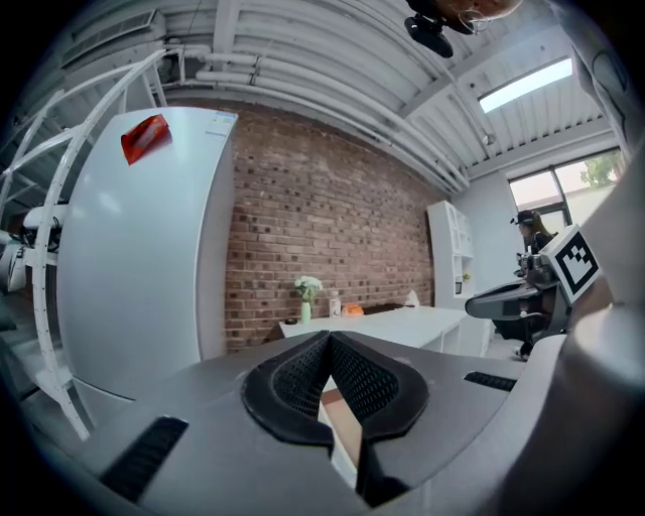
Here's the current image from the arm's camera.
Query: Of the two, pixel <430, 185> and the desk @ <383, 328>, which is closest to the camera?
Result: Of the desk @ <383, 328> and pixel <430, 185>, the one nearer the lens is the desk @ <383, 328>.
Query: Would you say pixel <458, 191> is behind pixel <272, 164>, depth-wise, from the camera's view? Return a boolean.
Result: true
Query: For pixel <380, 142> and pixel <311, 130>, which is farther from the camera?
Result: Checking pixel <380, 142> against pixel <311, 130>, the farther from the camera turns out to be pixel <380, 142>.
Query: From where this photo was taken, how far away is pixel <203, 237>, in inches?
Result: The camera sees pixel <203, 237> at a depth of 12.1 inches.
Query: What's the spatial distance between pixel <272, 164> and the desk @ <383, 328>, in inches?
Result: Going straight from pixel <272, 164> to the desk @ <383, 328> covers 51.4 inches.
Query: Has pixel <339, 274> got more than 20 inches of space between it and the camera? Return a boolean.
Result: true
